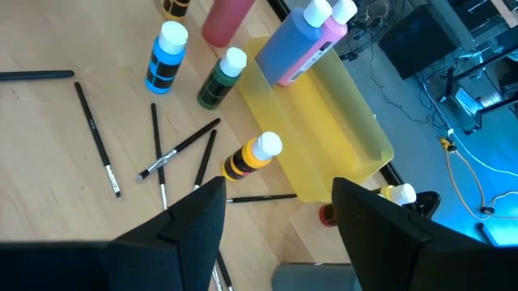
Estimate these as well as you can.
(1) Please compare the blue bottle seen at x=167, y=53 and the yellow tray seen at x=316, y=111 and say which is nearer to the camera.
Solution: The blue bottle
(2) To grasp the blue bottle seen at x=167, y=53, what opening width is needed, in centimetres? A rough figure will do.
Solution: 3cm
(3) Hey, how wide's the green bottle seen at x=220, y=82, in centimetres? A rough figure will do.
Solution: 3cm
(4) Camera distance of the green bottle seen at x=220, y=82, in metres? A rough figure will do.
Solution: 0.32m
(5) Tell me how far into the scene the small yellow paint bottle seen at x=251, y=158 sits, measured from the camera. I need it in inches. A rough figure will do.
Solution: 11in
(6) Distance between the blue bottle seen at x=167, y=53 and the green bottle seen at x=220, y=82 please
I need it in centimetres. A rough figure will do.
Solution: 7cm
